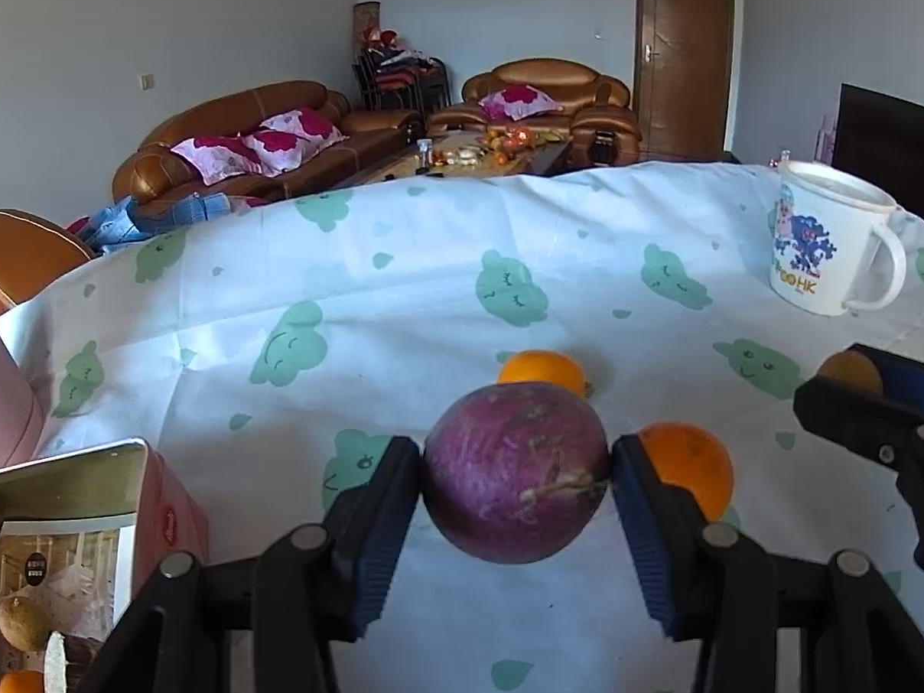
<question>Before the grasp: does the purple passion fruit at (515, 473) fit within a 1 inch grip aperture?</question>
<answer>no</answer>
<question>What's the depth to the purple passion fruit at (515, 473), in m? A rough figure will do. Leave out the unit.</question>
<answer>0.10</answer>
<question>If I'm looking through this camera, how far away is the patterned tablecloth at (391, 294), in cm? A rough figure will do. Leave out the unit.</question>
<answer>29</answer>
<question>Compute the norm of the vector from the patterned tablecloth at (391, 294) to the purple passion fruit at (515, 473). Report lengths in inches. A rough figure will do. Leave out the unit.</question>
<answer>9</answer>
